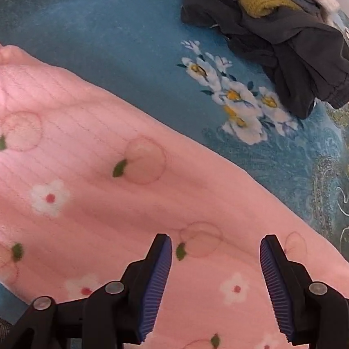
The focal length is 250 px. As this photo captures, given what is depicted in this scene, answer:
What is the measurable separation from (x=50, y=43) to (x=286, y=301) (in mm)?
342

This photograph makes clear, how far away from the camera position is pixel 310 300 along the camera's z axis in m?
0.064

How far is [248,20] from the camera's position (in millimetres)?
331

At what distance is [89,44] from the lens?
0.282 metres

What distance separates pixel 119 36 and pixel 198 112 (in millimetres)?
155

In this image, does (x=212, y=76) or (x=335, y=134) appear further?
(x=335, y=134)

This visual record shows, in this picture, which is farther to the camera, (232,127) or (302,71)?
(302,71)

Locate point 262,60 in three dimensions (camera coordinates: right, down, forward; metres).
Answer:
(0.144, -0.197, 0.376)

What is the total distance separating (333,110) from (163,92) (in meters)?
0.418

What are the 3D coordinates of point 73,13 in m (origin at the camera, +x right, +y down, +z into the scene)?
(-0.153, -0.224, 0.283)

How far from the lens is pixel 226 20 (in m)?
0.323

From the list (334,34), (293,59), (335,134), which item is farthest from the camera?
(335,134)

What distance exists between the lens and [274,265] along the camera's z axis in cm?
8.7

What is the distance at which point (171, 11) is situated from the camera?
358 mm

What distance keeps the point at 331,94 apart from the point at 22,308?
0.541 m

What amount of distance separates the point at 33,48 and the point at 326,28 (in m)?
0.411

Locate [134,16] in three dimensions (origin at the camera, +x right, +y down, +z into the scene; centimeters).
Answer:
(-6.9, -23.6, 32.4)

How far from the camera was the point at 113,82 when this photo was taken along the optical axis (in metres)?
0.283

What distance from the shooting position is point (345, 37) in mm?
734

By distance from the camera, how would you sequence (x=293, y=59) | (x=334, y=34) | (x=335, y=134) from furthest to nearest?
1. (x=335, y=134)
2. (x=293, y=59)
3. (x=334, y=34)

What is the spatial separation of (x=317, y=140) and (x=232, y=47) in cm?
23.5

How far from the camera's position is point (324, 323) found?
0.052m
